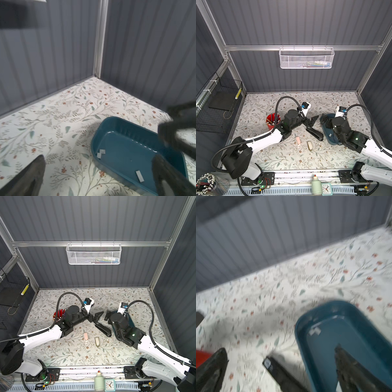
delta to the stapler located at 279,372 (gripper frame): 0.2 cm left, then 19.7 cm down, then 9.4 cm forward
